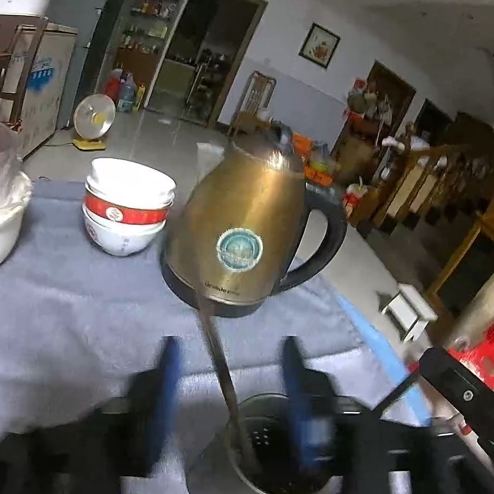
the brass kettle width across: 0.203 m
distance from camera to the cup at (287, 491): 0.157 m
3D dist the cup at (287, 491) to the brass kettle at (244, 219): 0.255 m
